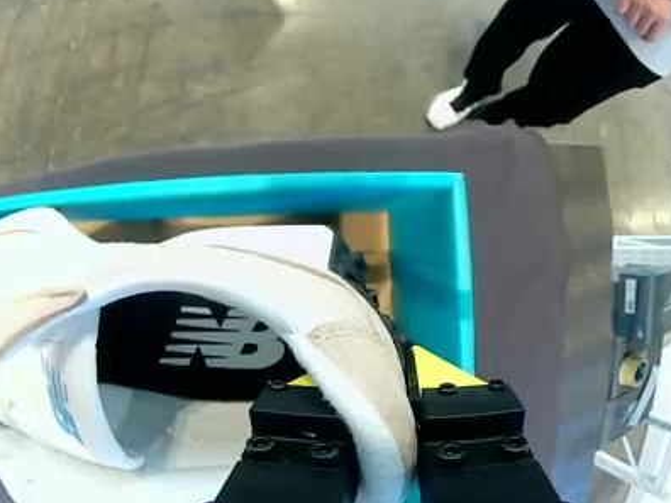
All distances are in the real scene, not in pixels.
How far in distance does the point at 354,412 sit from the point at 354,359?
0.013m

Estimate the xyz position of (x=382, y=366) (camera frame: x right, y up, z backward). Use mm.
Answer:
(11, -29, -86)

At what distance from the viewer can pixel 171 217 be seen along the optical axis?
0.910ft

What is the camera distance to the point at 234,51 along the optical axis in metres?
1.042

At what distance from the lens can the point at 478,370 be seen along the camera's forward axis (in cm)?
34.3

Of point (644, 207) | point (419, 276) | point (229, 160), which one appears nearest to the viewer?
point (419, 276)

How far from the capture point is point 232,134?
1.067 meters

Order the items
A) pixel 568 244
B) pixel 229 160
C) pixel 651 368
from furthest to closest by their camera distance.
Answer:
pixel 651 368
pixel 568 244
pixel 229 160

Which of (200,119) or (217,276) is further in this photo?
(200,119)

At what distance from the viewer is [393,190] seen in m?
0.194

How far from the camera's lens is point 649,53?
13.76 inches

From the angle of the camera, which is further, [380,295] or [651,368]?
[651,368]

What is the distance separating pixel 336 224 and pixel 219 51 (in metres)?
1.053

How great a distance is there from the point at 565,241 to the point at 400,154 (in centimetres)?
22.4

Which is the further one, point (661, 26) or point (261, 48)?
point (261, 48)

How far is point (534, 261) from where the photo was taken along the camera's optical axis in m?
0.347

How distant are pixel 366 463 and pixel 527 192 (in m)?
0.353

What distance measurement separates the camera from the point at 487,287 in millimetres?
340

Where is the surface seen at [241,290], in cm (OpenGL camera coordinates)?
(-2.4, -1.0, -8.8)

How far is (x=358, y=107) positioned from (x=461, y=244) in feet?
3.428

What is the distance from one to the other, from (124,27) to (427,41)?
1.168 metres

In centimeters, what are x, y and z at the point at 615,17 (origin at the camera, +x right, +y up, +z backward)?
(44.8, 38.1, -35.1)

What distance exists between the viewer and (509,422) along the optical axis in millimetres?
74
